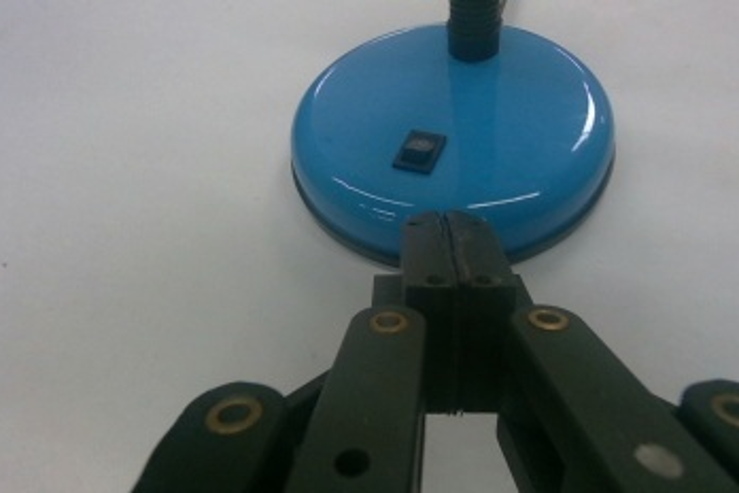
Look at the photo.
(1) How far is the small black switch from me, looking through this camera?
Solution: I'd say 17.8 cm.
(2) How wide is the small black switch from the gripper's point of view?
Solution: Close to 1.4 cm.
